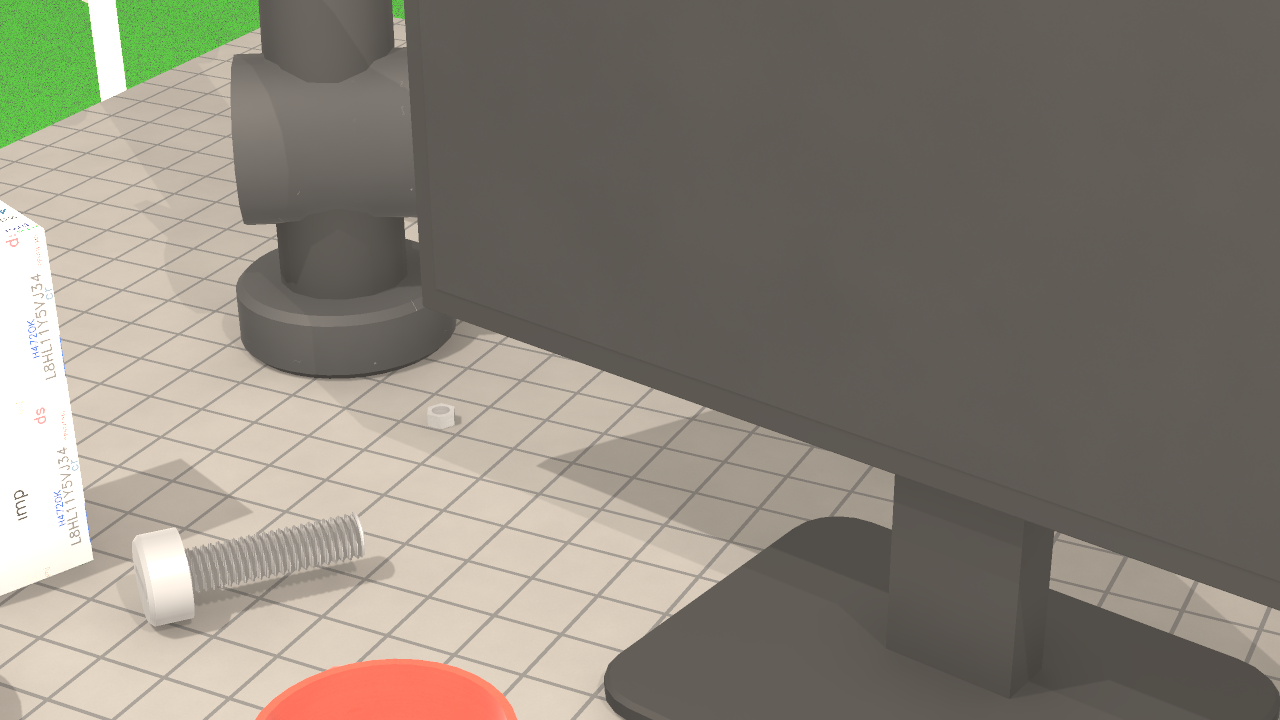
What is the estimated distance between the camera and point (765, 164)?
2.489 ft

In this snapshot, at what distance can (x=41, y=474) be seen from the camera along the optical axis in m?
0.872

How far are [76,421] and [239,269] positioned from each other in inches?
7.35

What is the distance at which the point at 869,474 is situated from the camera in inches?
37.98

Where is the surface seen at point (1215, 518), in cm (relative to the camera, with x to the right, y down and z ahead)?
(19.0, 5.2, 69.2)

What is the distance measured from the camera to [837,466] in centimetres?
97.2

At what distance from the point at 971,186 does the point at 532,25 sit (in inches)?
7.74

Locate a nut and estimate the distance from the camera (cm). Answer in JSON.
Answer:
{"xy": [441, 416], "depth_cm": 100.5}

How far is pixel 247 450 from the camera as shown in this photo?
99.1 centimetres

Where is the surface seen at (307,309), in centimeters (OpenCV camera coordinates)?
(-16.7, -2.5, 104.9)

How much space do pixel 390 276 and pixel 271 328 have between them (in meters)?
0.066

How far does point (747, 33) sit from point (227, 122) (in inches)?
28.59

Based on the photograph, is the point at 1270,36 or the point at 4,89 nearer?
the point at 1270,36

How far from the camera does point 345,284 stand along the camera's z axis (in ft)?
3.463

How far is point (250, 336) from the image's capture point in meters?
1.068

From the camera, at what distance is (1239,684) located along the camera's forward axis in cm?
79.8

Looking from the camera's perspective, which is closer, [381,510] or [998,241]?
[998,241]

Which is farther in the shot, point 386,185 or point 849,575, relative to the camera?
point 386,185
